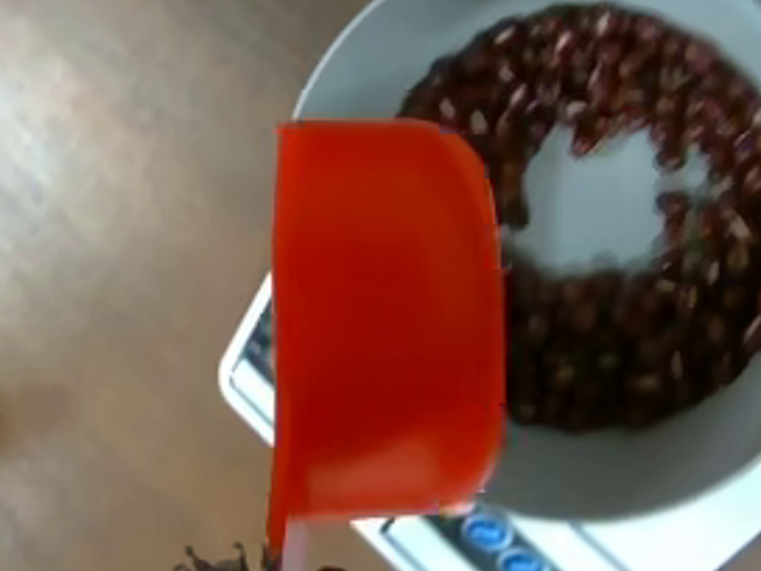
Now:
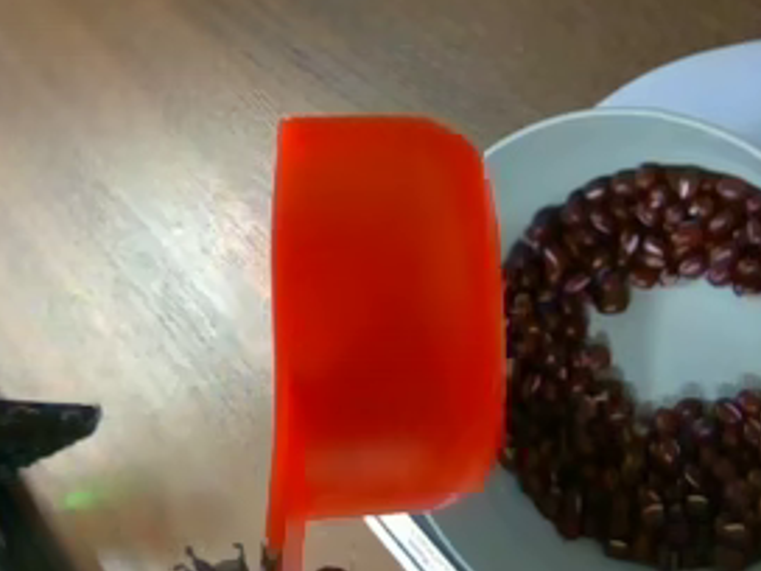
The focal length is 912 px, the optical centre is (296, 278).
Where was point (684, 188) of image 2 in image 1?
[600, 28]
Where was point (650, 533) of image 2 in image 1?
[559, 396]
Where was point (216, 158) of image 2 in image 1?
[28, 7]
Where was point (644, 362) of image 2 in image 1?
[547, 216]
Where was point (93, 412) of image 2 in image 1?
out of view
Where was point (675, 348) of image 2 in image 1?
[581, 200]
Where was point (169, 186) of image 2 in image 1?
out of view
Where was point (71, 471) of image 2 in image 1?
out of view
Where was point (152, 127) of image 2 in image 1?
out of view
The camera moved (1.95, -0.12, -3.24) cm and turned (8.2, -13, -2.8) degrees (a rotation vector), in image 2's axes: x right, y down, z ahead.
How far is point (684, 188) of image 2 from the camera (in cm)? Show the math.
Match in image 1: (600, 28)
Lens distortion: small
Corrected for the turn = (600, 28) rotated by (-8.2, 13, 2.8) degrees = (850, 166)
Disparity in x = 850 - 684 = 166 px
Pixels from centre = 850 - 296 = 554 px
Depth = (focal length * move right - pixels from centre * move ahead) / disparity = (912 * 1.95 - 554 * (-3.24)) / 166 = (1778.4 - (-1794.96)) / 166 = 3573.36 / 166 = 21.5 cm
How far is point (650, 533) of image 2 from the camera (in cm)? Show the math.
Match in image 1: (559, 396)
Lens distortion: small
Corrected for the turn = (559, 396) rotated by (-8.2, 13, 2.8) degrees = (806, 572)
Disparity in x = 806 - 650 = 156 px
Pixels from centre = 806 - 296 = 510 px
Depth = (focal length * move right - pixels from centre * move ahead) / disparity = (912 * 1.95 - 510 * (-3.24)) / 156 = (1778.4 - (-1652.4)) / 156 = 3430.8 / 156 = 22.0 cm
